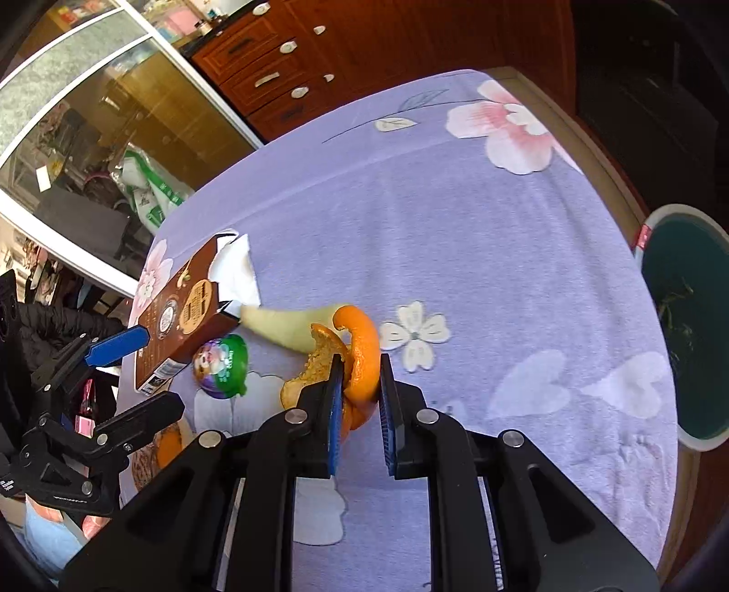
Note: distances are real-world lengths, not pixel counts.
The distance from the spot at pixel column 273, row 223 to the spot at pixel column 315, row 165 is 2.9 in.
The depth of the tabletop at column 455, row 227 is 6.7 in.
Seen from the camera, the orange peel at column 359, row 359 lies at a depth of 4.1 in.
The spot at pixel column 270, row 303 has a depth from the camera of 8.3 in.
